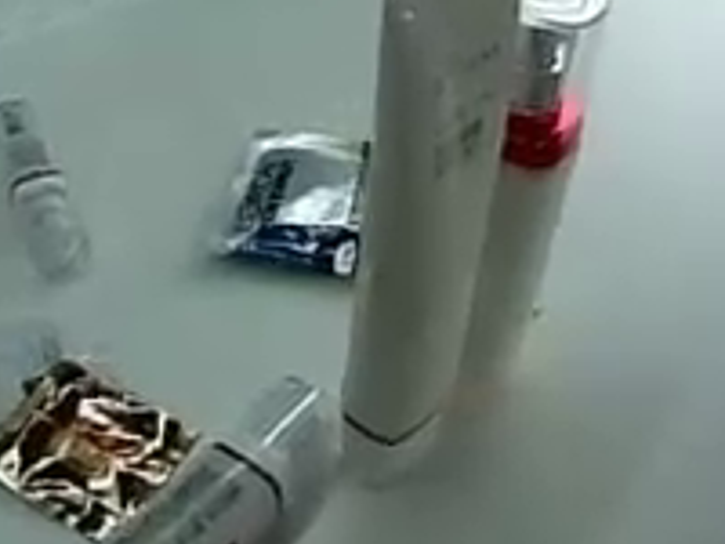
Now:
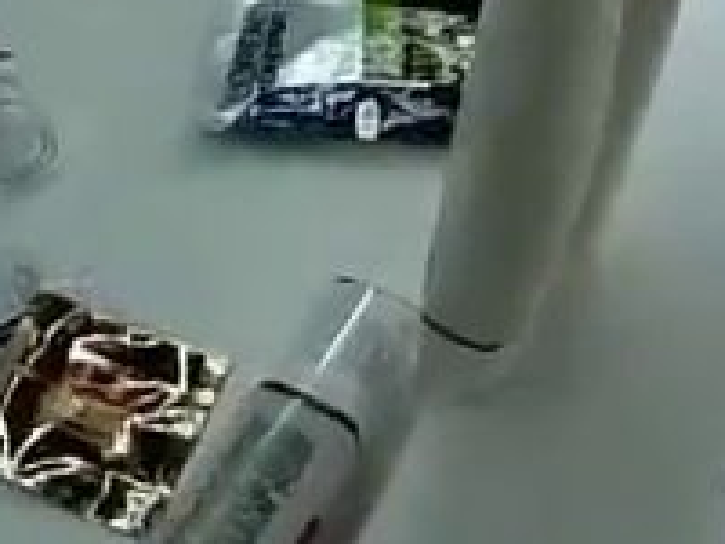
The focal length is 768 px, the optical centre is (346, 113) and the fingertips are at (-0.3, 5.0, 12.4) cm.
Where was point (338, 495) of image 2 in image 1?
[257, 538]
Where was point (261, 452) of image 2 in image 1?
[206, 496]
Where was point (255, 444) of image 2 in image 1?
[202, 488]
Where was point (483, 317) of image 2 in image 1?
[386, 417]
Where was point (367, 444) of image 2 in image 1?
[287, 506]
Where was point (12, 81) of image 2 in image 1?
[61, 193]
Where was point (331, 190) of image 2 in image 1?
[310, 313]
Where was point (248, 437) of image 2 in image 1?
[195, 481]
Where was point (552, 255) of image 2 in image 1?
[442, 374]
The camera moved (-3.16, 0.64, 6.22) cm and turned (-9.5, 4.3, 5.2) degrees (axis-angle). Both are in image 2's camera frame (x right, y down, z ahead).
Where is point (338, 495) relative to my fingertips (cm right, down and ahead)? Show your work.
Match in image 1: (257, 538)
Lens distortion: too large to triangulate
Depth by eye ≈ 16.8 cm
Right of the camera ≈ -0.2 cm
Down from the camera ≈ 9.1 cm
Offset = (right, down, depth) - fingertips = (-0.2, 9.1, 16.8) - (-0.3, 5.0, 12.4) = (0.1, 4.1, 4.4) cm
Between the fingers? no
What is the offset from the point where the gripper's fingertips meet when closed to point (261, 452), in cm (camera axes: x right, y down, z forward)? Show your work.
Match in image 1: (206, 496)
Lens distortion: too large to triangulate
Depth by eye ≈ 16.1 cm
Right of the camera ≈ -1.9 cm
Down from the camera ≈ 7.7 cm
Offset = (right, down, depth) - fingertips = (-1.9, 7.7, 16.1) - (-0.3, 5.0, 12.4) = (-1.6, 2.7, 3.7) cm
Between the fingers? no
